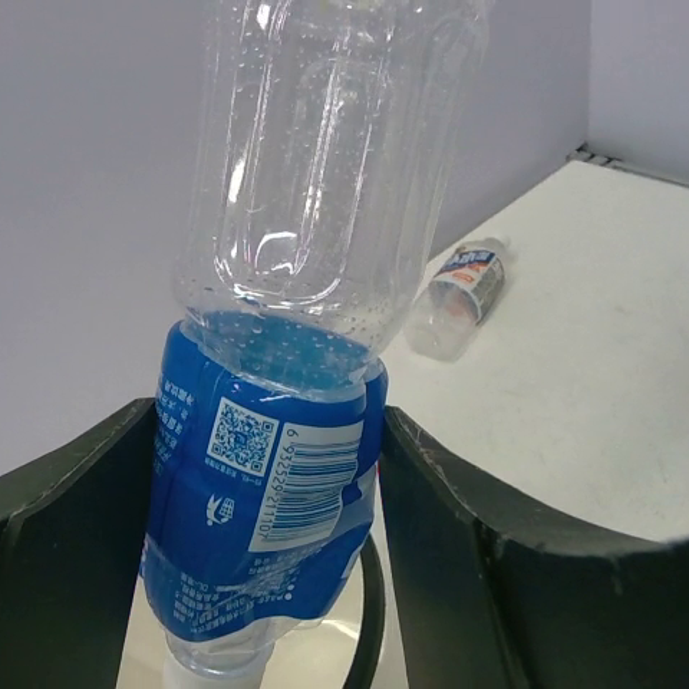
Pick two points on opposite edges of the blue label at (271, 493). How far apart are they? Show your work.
True span ≈ 5.1 cm
Edges: (153, 480), (371, 504)
Span in the image = √((371 - 153)² + (504 - 480)²) = 219 px
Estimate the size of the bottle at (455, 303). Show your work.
True span ≈ 17.1 cm
Edges: (423, 354), (496, 239)
Span in the image = √((496 - 423)² + (354 - 239)²) = 136 px
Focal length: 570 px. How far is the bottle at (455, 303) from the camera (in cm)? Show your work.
Distance = focal length × true span / span in the image = 570 × 17.1 / 136 = 71.7 cm
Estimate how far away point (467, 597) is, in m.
0.07
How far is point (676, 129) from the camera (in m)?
0.77
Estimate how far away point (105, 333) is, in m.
0.64
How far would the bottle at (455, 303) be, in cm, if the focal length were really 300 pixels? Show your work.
Distance = focal length × true span / span in the image = 300 × 17.1 / 136 = 37.7 cm
